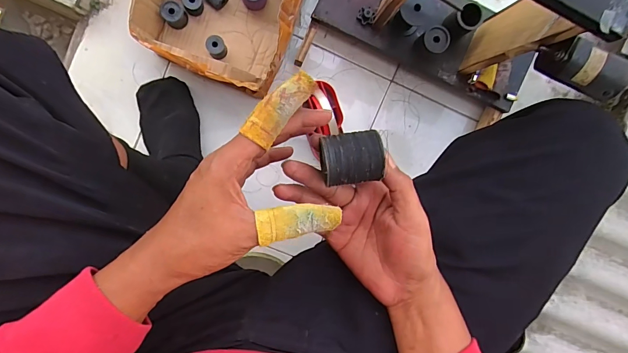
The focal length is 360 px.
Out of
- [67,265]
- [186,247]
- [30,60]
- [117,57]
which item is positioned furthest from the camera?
[117,57]

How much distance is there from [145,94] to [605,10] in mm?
659

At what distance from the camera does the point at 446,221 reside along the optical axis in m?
0.384

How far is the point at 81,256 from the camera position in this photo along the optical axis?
12.23 inches

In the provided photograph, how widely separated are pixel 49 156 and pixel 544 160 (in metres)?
0.446

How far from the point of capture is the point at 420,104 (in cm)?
72.5

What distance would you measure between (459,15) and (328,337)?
20.61 inches

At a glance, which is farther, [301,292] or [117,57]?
[117,57]

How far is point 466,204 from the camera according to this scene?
0.370m

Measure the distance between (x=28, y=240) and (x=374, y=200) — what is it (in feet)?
0.958

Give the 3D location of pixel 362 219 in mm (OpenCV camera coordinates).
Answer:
(48, 42, 358)

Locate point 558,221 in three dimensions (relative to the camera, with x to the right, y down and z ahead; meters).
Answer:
(0.246, 0.045, 0.364)

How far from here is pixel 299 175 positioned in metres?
0.312

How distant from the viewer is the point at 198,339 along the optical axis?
1.124 feet

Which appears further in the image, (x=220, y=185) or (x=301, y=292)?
(x=301, y=292)

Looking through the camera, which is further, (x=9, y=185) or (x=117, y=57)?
(x=117, y=57)

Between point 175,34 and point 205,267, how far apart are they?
1.752ft

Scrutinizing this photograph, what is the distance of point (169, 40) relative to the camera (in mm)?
663

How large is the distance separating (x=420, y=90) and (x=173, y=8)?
477mm

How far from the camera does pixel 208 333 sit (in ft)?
1.134

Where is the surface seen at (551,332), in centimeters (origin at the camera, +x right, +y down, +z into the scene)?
(39.5, 25.9, 60.2)

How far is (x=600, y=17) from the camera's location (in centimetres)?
34.0

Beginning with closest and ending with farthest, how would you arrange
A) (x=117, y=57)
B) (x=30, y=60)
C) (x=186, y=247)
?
1. (x=186, y=247)
2. (x=30, y=60)
3. (x=117, y=57)
